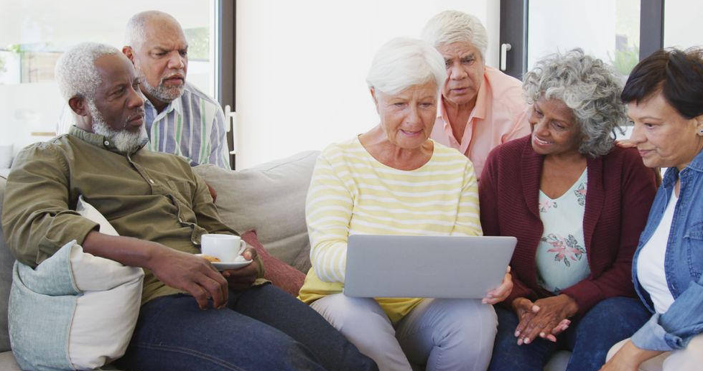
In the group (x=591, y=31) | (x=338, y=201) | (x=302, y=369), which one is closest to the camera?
(x=302, y=369)

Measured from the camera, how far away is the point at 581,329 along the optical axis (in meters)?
1.96

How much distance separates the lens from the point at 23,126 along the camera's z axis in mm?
3478

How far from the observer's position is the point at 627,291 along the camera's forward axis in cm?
205

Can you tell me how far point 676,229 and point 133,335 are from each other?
4.36 ft

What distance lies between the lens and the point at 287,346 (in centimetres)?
164

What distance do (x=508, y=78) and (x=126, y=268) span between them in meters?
1.76

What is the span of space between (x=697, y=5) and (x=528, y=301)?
2070 mm

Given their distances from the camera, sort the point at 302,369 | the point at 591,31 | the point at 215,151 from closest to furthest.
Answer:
the point at 302,369
the point at 215,151
the point at 591,31

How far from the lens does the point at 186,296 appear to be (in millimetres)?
1816

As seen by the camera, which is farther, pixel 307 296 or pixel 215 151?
pixel 215 151

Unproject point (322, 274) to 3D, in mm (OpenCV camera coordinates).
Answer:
(-75, 231, 1959)

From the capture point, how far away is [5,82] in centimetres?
339

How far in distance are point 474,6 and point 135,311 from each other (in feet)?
9.96

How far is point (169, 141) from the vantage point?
2.81m

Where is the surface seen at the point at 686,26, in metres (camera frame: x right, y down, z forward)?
(1.54, -0.73, 3.45)

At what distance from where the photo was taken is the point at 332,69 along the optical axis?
14.9ft

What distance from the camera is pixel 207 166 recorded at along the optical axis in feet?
8.19

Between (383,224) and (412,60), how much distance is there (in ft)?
1.48

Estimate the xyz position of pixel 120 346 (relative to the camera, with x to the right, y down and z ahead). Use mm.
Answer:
(-506, 352, 1658)

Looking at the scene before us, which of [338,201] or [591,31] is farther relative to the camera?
[591,31]

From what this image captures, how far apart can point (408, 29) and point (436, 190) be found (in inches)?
94.0

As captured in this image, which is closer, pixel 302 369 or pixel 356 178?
pixel 302 369
